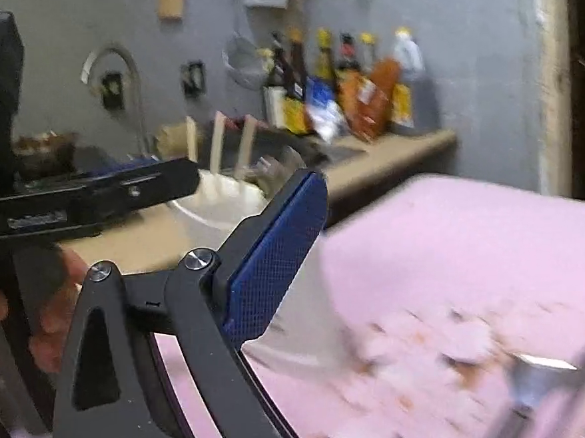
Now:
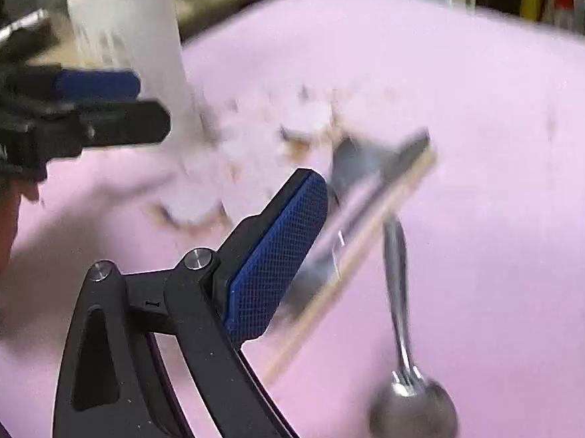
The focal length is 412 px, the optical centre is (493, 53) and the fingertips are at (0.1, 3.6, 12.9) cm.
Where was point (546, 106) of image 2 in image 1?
out of view
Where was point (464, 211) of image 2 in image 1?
out of view
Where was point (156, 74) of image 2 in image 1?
[291, 300]
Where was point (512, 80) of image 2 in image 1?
out of view
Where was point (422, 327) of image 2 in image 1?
out of view
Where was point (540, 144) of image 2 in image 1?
out of view
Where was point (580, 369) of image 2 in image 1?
out of view
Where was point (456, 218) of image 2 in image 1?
out of view
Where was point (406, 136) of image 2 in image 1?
[576, 352]
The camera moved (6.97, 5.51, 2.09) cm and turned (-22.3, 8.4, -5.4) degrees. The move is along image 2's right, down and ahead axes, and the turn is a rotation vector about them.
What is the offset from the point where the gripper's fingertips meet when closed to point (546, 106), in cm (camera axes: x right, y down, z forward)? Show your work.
Same point in image 1: out of view, so can't triangulate
Depth by eye ≈ 34.8 cm
Right of the camera = (x − centre x) × depth ÷ focal length = (546 − 493) × 34.8 ÷ 412 = 4.5 cm
Down from the camera = (y − centre y) × depth ÷ focal length = (106 − 53) × 34.8 ÷ 412 = 4.5 cm
Offset = (right, down, depth) − fingertips = (4.5, 4.5, 34.8) − (0.1, 3.6, 12.9) = (4.4, 0.9, 21.9) cm
Would closing now pinch that exact spot? no
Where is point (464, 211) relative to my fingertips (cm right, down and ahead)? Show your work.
Same point in image 1: out of view, so can't triangulate
Depth by eye ≈ 23.6 cm
Right of the camera ≈ -1.8 cm
Down from the camera ≈ 9.6 cm
Offset = (right, down, depth) − fingertips = (-1.8, 9.6, 23.6) − (0.1, 3.6, 12.9) = (-1.9, 6.0, 10.7) cm
Would closing now pinch that exact spot? no
